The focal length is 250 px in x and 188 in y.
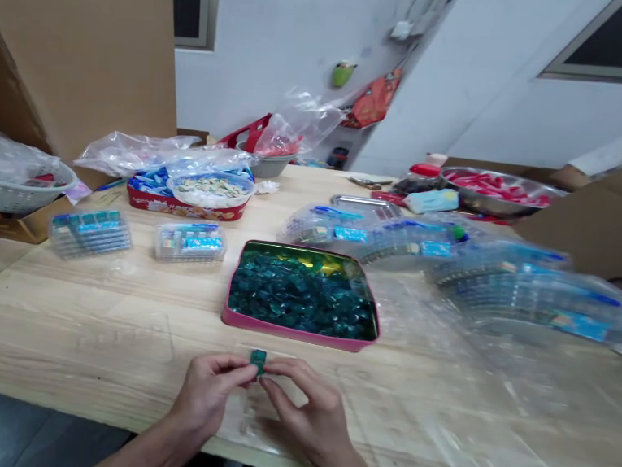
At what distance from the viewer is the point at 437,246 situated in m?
0.67

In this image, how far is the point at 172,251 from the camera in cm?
47.1

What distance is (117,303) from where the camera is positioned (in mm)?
356

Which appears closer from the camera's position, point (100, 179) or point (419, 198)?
point (100, 179)

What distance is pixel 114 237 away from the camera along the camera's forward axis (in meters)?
0.43

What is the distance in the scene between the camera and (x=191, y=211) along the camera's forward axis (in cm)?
63.3

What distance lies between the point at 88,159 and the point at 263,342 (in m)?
0.74

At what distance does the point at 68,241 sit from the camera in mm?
362

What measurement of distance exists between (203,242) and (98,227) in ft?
0.73

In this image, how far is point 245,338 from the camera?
398mm

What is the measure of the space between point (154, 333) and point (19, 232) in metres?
0.44

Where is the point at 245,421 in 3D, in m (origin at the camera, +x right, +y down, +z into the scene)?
(-0.077, 0.319, 0.303)

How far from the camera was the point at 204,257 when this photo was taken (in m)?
0.51

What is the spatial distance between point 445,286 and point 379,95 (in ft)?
5.06

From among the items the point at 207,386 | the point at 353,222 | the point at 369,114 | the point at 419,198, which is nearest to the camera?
the point at 207,386

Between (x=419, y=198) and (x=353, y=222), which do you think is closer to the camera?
(x=353, y=222)

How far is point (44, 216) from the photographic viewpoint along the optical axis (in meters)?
0.39

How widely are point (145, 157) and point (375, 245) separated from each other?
0.80 meters

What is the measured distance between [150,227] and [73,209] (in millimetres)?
222

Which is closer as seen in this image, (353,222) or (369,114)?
(353,222)

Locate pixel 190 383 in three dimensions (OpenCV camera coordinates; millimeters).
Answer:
(-123, 218, 241)

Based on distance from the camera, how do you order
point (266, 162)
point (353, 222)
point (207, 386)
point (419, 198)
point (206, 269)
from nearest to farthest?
point (207, 386) → point (206, 269) → point (353, 222) → point (266, 162) → point (419, 198)

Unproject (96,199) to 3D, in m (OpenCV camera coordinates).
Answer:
(-0.620, -0.147, 0.600)
